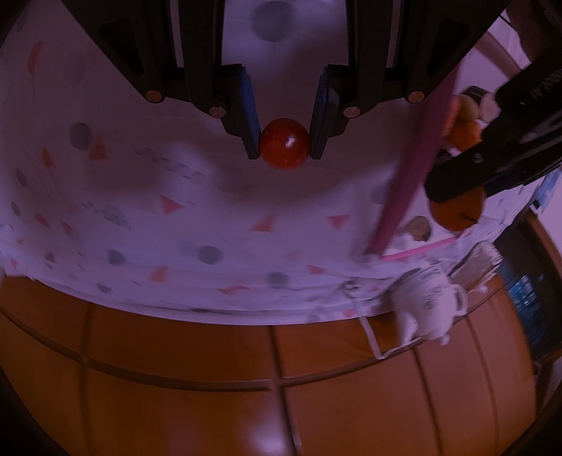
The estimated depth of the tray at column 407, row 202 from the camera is 193 millimetres.
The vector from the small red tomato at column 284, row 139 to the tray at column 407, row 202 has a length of 154 millimetres.
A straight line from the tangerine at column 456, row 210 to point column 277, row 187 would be 150 millimetres long.
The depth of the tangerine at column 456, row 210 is 89 millimetres.
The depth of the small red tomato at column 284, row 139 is 104 millimetres.
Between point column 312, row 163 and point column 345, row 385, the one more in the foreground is point column 312, row 163.
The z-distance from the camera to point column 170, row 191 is 184 millimetres.
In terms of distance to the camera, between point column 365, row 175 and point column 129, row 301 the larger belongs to point column 129, row 301.
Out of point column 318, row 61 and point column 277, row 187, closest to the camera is point column 318, row 61.
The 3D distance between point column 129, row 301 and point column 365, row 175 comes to 419 millimetres.
